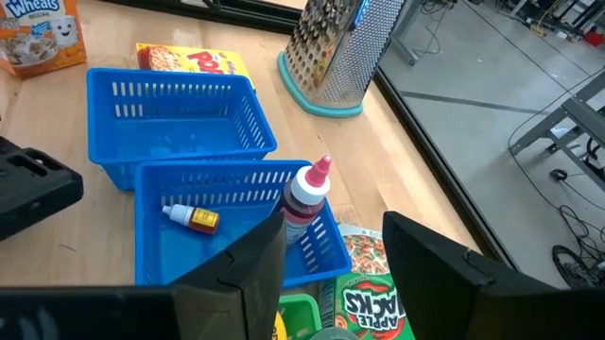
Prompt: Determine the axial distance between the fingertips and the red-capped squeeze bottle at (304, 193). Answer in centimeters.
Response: 10.2 cm.

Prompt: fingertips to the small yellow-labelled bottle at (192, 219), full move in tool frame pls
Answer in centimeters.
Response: 10.5 cm left / 7.2 cm down / 13.0 cm forward.

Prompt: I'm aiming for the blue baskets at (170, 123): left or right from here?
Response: Left.

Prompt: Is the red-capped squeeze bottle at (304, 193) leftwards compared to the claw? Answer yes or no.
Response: Yes.

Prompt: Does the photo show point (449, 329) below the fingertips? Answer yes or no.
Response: Yes.

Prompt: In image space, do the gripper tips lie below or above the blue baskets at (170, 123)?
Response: Below.

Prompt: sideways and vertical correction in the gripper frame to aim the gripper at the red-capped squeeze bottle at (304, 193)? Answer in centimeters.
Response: 1.1 cm left / 3.5 cm down.

